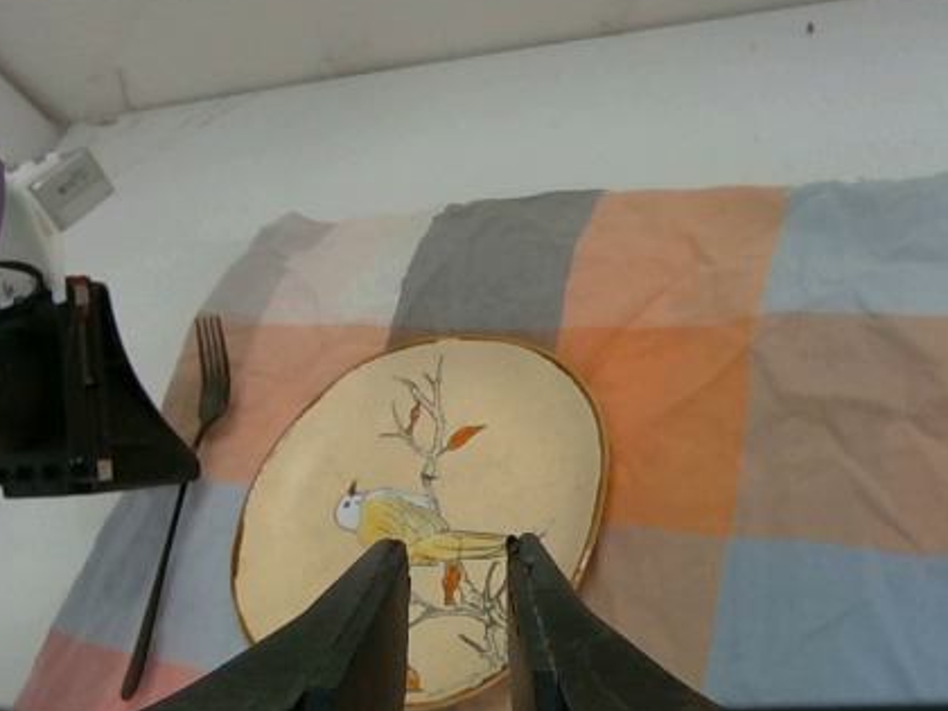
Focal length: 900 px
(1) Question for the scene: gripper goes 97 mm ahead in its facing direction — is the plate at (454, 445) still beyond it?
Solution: yes
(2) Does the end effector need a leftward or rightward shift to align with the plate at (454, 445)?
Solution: left
